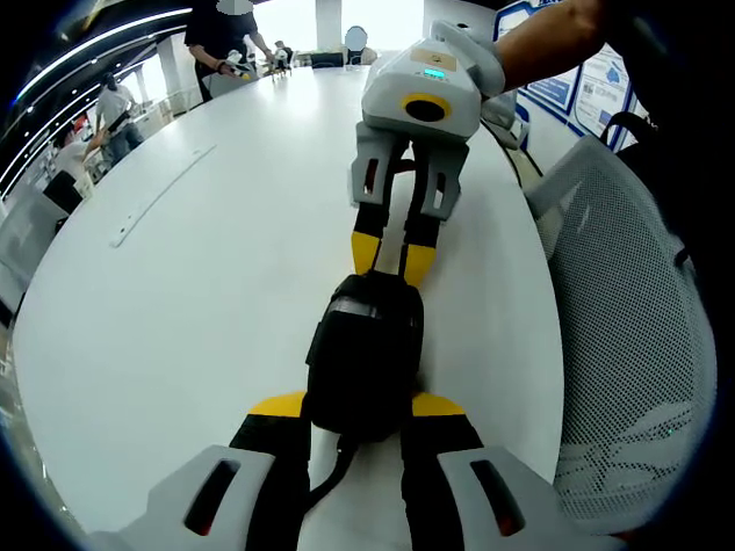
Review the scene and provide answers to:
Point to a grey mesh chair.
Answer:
(632, 345)

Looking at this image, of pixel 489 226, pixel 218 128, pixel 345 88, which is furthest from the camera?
pixel 345 88

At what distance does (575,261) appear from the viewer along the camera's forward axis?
8.67 inches

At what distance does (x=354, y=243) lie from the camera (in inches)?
7.04

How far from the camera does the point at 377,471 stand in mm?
123

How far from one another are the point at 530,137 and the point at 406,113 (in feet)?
10.10

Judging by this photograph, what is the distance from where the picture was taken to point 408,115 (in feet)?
0.40

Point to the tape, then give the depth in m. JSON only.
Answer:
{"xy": [367, 352], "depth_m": 0.084}

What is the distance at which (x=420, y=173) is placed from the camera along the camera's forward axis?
180 millimetres

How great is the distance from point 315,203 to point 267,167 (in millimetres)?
133

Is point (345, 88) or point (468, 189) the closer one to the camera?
point (468, 189)

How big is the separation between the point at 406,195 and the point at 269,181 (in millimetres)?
187

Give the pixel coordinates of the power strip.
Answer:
(131,219)

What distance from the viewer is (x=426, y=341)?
185 mm

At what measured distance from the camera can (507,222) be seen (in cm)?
27.4

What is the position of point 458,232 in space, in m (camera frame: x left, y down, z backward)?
(-0.100, -0.048, -0.256)

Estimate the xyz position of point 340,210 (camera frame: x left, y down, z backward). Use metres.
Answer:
(0.030, -0.073, -0.268)

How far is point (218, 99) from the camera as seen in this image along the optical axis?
785mm

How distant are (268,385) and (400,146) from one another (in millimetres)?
207

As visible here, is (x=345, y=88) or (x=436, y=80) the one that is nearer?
(x=436, y=80)
